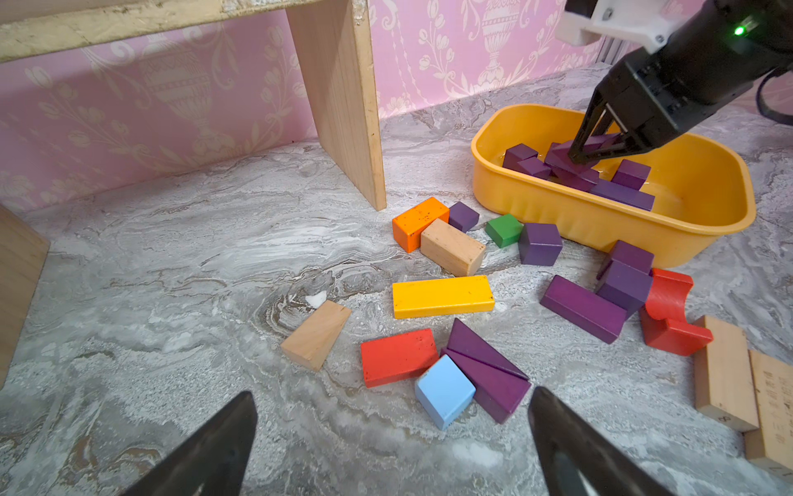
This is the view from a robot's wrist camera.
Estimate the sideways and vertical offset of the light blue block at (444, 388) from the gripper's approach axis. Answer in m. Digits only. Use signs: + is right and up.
0.035, -0.081
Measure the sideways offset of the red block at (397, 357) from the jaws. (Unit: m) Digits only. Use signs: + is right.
0.003
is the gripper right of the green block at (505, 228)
No.
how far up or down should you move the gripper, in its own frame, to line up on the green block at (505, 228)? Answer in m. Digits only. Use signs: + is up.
-0.035
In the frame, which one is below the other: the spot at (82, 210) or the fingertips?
The fingertips.
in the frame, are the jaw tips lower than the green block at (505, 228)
Yes.
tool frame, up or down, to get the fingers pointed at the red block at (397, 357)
down
